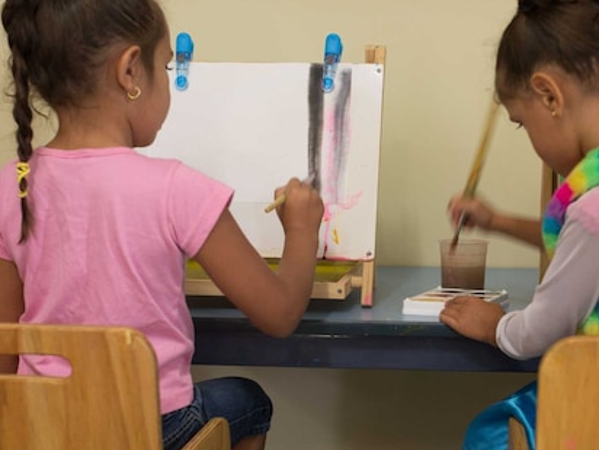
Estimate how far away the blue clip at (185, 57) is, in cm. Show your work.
Edge pixels: (184, 31), (183, 90)
Real size ≈ 10.4 cm
Size in pixels = √((184 − 183)² + (90 − 31)²) = 59 px
Focal length ≈ 1150 px
Depth = focal length × real size ÷ size in pixels = 1150 × 10.4 ÷ 59 = 202.7 cm
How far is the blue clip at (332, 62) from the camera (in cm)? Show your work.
Edge pixels: (334, 33), (330, 92)
Real size ≈ 10.2 cm
Size in pixels = √((334 − 330)² + (92 − 33)²) = 59 px
Depth = focal length × real size ÷ size in pixels = 1150 × 10.2 ÷ 59 = 198.8 cm
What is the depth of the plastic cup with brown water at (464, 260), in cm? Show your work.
Edge pixels: (466, 236), (466, 290)
Real size ≈ 9.7 cm
Size in pixels = 290 − 236 = 54 px
Depth = focal length × real size ÷ size in pixels = 1150 × 9.7 ÷ 54 = 206.6 cm
